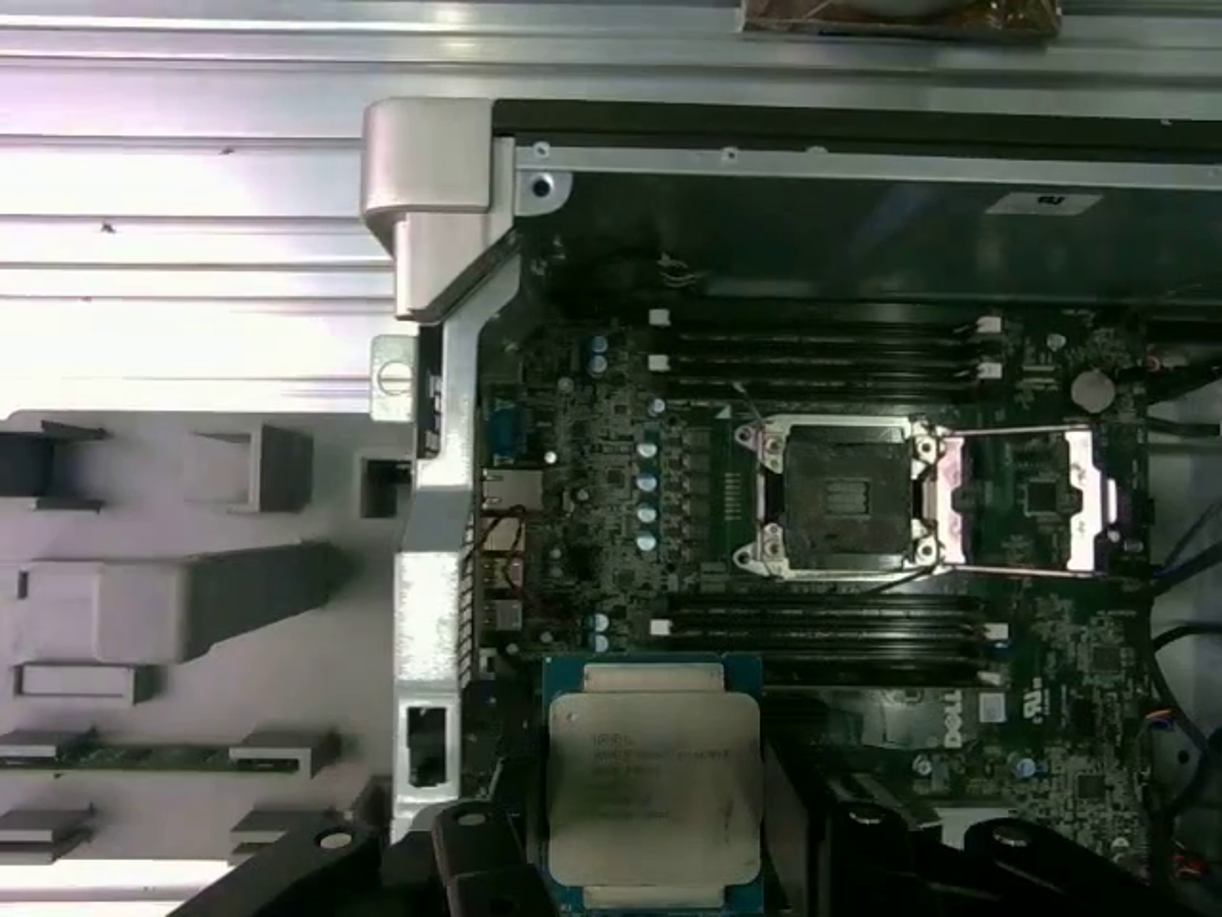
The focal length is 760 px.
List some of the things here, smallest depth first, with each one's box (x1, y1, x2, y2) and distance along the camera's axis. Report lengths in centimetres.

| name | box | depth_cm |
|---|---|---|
| black ram slot | [668, 613, 980, 636] | 33.9 |
| black ram slot | [666, 592, 985, 615] | 34.0 |
| black ram slot | [764, 653, 981, 692] | 34.2 |
| black ram slot | [764, 646, 983, 676] | 34.2 |
| black ram slot | [659, 632, 980, 659] | 34.2 |
| black ram slot | [668, 604, 981, 625] | 34.2 |
| black ram slot | [668, 619, 981, 642] | 34.2 |
| black ram slot | [651, 340, 978, 371] | 34.5 |
| green computer motherboard | [479, 288, 1149, 867] | 34.6 |
| black ram slot | [664, 373, 978, 403] | 34.7 |
| black ram slot | [663, 357, 974, 384] | 34.7 |
| black ram slot | [655, 321, 978, 352] | 34.8 |
| black ram slot | [666, 300, 976, 346] | 34.9 |

